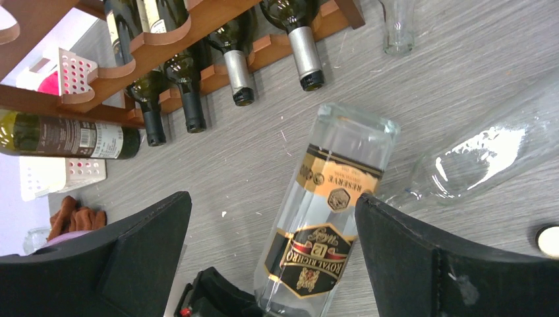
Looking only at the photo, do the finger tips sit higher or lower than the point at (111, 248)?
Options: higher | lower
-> higher
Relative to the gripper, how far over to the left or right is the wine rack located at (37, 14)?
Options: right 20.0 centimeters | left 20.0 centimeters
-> left 20.0 centimeters
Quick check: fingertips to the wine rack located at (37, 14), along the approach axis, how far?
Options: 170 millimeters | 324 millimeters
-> 170 millimeters
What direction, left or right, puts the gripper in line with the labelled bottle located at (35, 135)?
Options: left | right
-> left
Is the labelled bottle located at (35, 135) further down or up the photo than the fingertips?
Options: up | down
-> up
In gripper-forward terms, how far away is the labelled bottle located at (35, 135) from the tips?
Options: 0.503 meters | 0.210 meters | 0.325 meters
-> 0.210 meters
